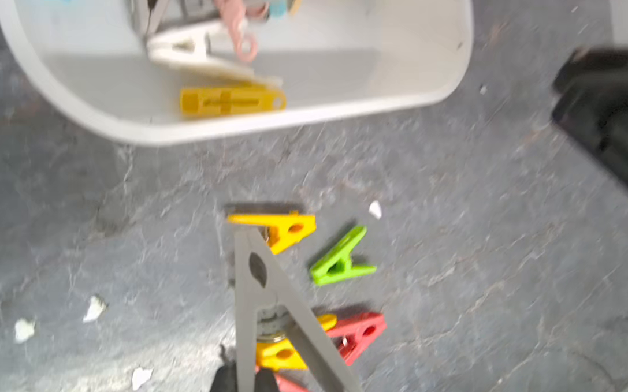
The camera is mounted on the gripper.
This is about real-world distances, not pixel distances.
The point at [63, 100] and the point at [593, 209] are 21 inches apart.
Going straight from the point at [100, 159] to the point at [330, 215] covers 6 inches.
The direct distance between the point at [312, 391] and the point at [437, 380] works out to 5 inches.
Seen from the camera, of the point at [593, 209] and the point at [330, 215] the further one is the point at [593, 209].
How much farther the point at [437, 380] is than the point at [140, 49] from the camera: 6 inches.
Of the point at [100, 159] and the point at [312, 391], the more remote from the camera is the point at [312, 391].
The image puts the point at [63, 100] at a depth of 4 inches.
